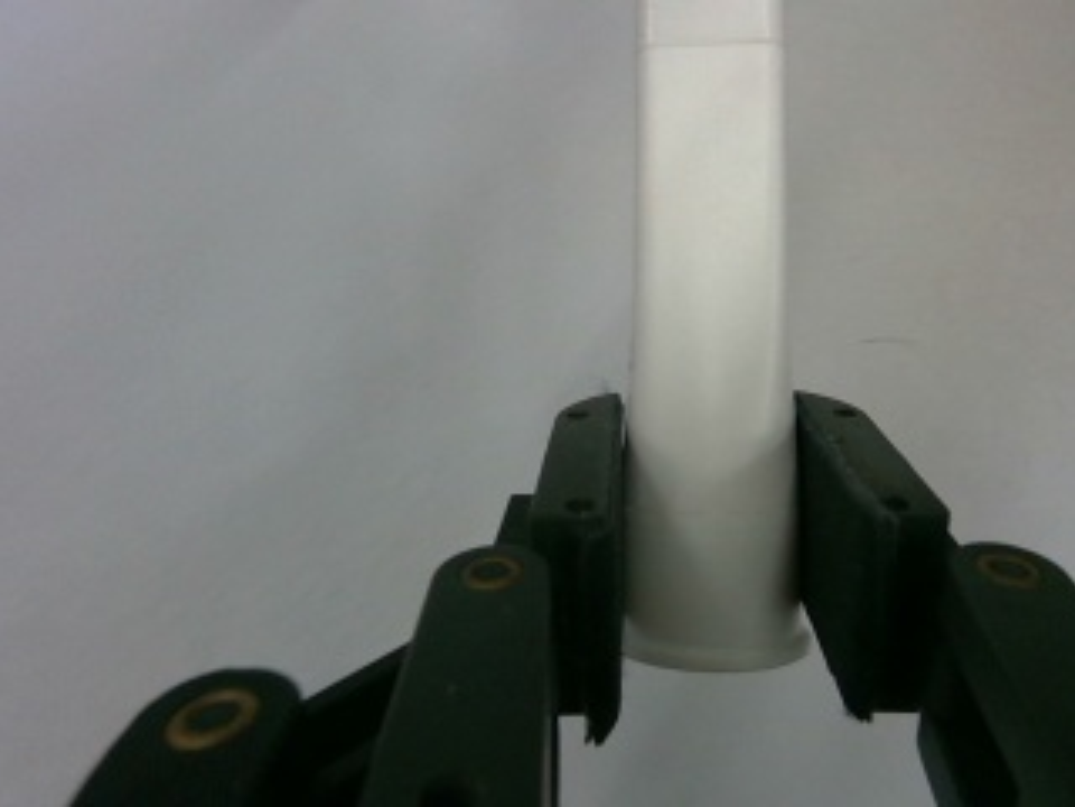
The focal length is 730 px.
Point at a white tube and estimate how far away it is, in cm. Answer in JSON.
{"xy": [710, 610], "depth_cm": 7.5}
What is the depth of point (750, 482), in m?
0.076
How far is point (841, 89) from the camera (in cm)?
18.8
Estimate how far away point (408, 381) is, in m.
0.156
